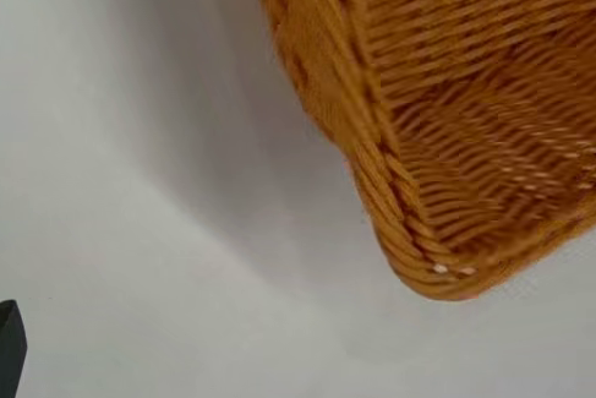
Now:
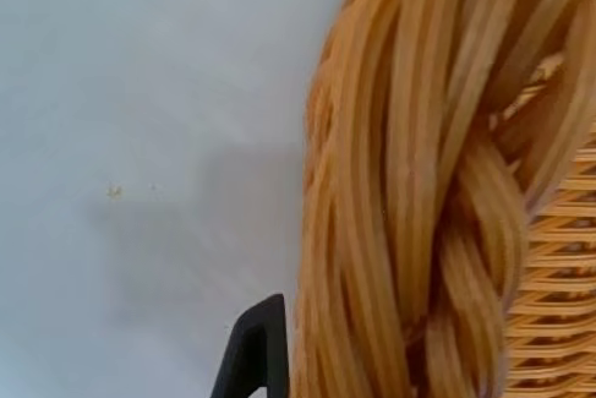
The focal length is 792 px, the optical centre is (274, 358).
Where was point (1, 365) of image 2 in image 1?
[159, 50]
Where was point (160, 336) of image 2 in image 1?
[248, 34]
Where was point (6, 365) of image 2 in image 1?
[162, 50]
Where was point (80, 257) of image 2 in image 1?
out of view
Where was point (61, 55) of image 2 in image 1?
out of view
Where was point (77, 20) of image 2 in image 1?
out of view
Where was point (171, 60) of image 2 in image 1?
out of view
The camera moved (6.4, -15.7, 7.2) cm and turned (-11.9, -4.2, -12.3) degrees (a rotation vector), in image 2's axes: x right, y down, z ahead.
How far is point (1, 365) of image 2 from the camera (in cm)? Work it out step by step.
Same point in image 1: (159, 50)
Lens distortion: small
Without the rotation = (159, 50) rotated by (11.9, 4.2, 12.3) degrees = (302, -170)
Shift in y = -170 - 365 = -535 px
Pixels from centre = -170 - 358 = -528 px
Depth = (focal length × move down - pixels from centre × move ahead) / shift = (792 × (-15.7) - (-528) × 7.2) / (-535) = (-12434.4 - (-3801.6)) / (-535) = -8632.8 / (-535) = 16.1 cm
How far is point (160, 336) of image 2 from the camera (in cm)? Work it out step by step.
Same point in image 1: (248, 34)
Lens distortion: small
Without the rotation = (248, 34) rotated by (11.9, 4.2, 12.3) degrees = (403, -171)
Shift in y = -171 - 336 = -507 px
Pixels from centre = -171 - 358 = -529 px
Depth = (focal length × move down - pixels from centre × move ahead) / shift = (792 × (-15.7) - (-529) × 7.2) / (-507) = (-12434.4 - (-3808.8)) / (-507) = -8625.6 / (-507) = 17.0 cm
